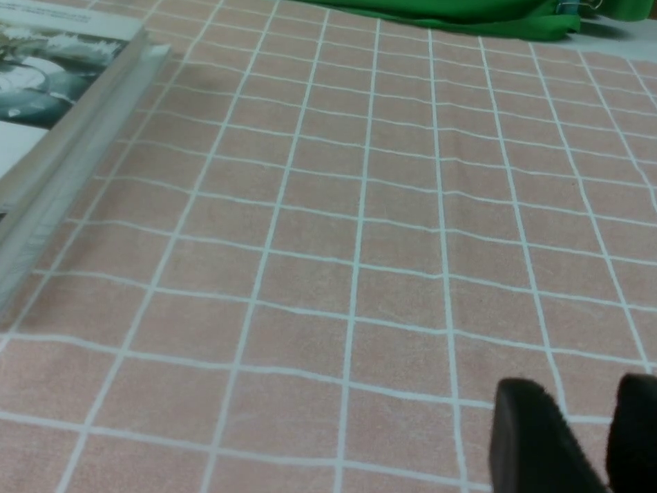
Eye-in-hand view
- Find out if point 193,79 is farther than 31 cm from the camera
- Yes.
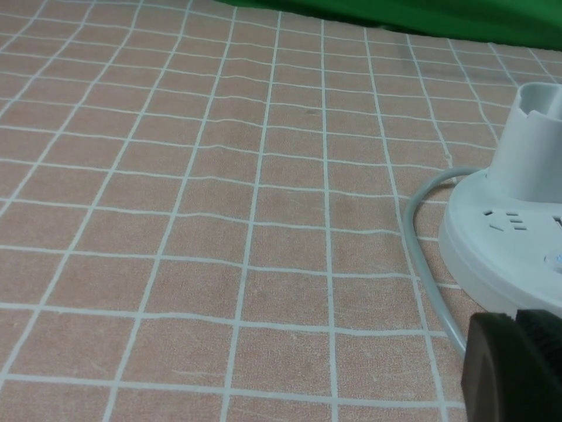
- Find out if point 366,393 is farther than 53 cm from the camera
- No.
